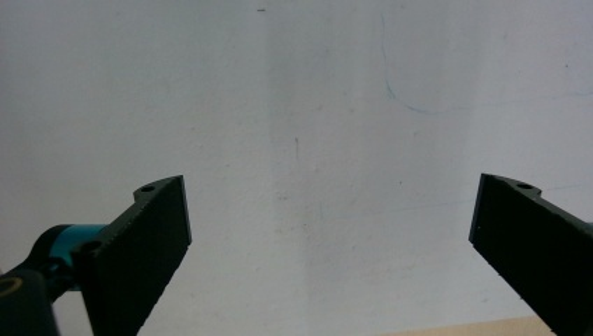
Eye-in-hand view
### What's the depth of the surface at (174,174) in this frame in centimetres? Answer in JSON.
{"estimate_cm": 21.7}

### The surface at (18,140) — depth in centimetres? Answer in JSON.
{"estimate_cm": 20.5}

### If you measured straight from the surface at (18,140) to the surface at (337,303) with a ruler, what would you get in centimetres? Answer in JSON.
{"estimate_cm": 26.6}

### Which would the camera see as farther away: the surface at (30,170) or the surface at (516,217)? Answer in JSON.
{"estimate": "surface at (30,170)"}

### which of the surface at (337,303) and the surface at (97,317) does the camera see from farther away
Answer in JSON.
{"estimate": "surface at (337,303)"}

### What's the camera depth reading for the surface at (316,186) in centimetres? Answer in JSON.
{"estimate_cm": 22.5}

